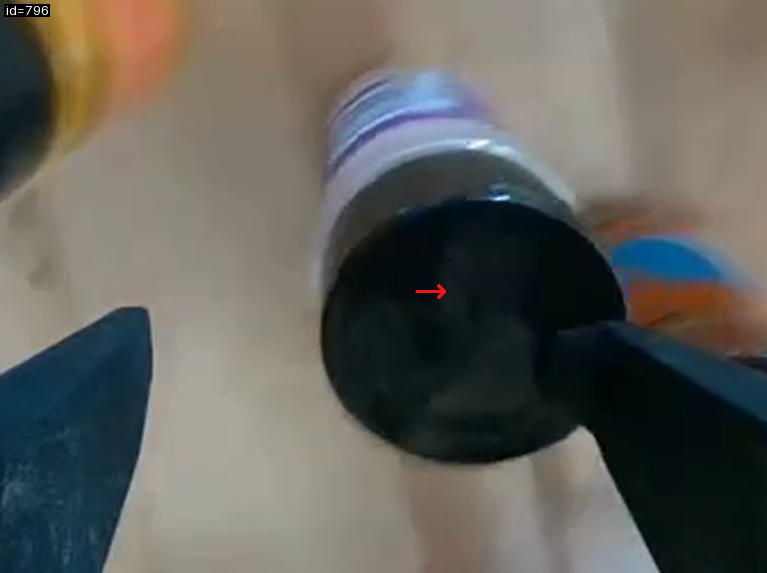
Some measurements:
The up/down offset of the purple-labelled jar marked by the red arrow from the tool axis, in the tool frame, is 0.3 inches up.
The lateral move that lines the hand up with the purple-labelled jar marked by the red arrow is 0.4 inches to the right.
